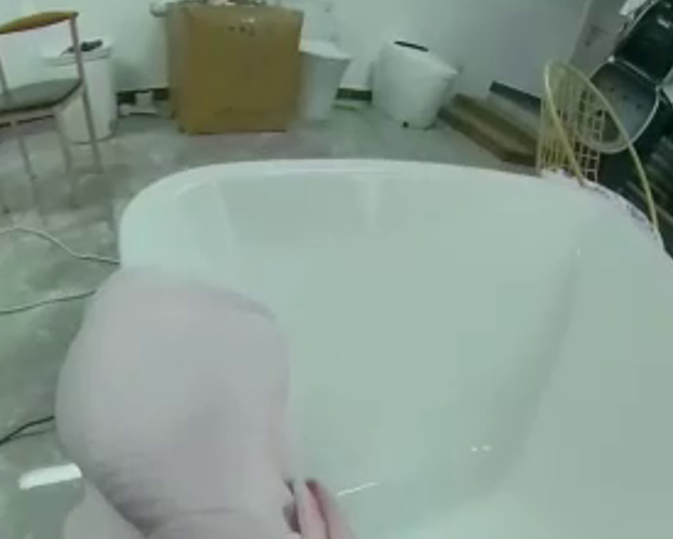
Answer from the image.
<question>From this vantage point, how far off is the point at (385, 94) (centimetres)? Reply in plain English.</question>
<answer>The point at (385, 94) appears at a camera distance of 284.4 cm.</answer>
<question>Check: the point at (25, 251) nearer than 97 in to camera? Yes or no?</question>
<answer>yes</answer>
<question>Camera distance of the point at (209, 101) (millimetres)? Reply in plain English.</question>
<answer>The camera sees the point at (209, 101) at a depth of 1872 mm.</answer>
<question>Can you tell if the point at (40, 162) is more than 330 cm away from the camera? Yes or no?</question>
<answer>no</answer>
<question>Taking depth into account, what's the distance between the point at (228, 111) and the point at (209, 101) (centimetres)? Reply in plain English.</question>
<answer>distance from the point at (228, 111) to the point at (209, 101) is roughly 11.6 cm</answer>
